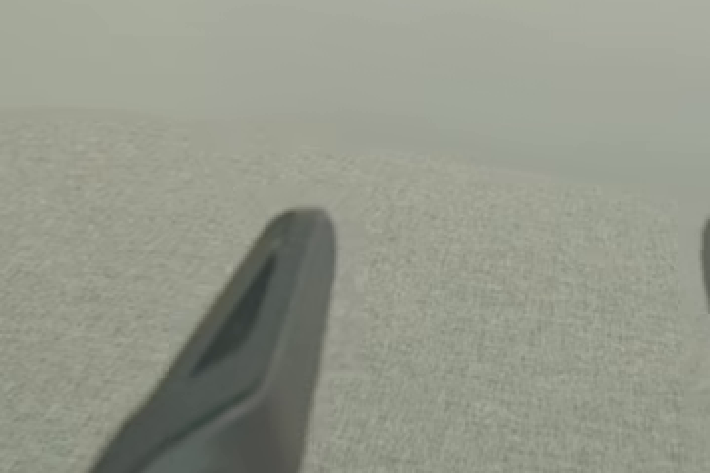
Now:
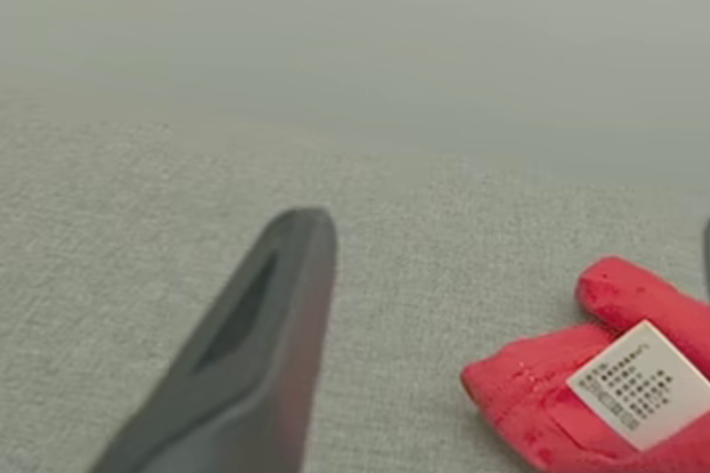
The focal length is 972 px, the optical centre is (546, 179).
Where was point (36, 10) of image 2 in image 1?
[186, 44]
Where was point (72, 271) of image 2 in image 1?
hidden
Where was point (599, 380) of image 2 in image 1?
out of view
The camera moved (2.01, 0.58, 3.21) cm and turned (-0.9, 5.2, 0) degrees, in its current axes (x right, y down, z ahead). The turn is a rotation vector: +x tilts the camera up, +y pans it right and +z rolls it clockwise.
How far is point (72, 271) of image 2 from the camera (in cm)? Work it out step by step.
Same point in image 1: hidden, so can't triangulate
Depth by eye ≈ 31.5 cm
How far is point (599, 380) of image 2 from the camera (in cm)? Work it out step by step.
Same point in image 1: out of view, so can't triangulate
Depth by eye ≈ 24.6 cm
